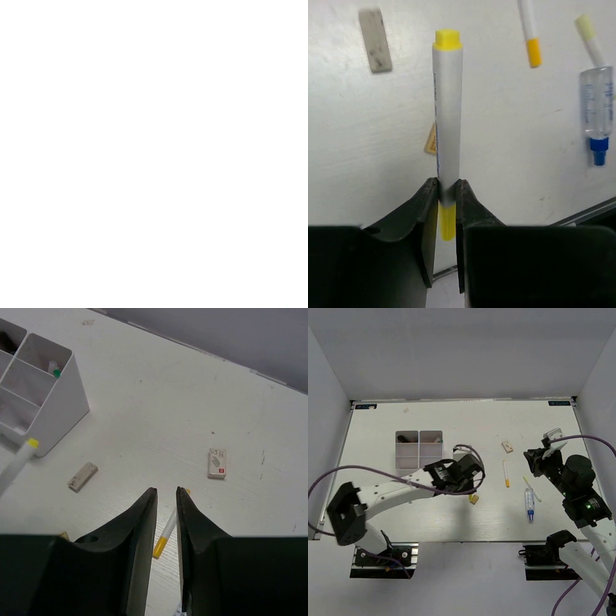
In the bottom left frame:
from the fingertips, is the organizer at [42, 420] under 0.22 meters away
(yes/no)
no

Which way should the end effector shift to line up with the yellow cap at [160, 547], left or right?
left

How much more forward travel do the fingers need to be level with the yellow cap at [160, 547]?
6.4 centimeters

